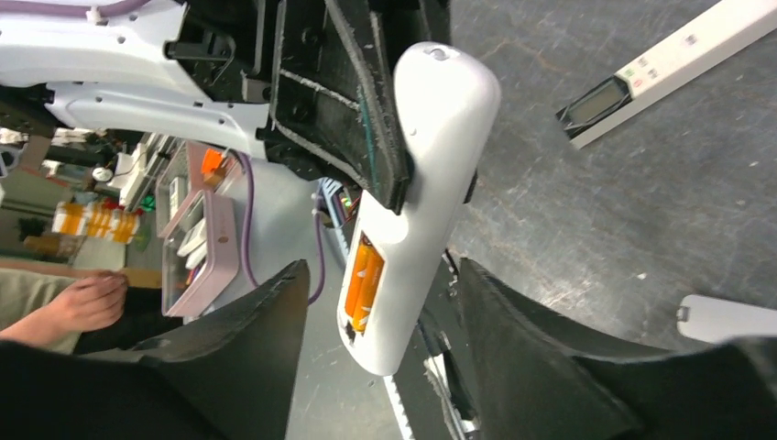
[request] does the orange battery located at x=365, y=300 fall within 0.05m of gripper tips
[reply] Yep.
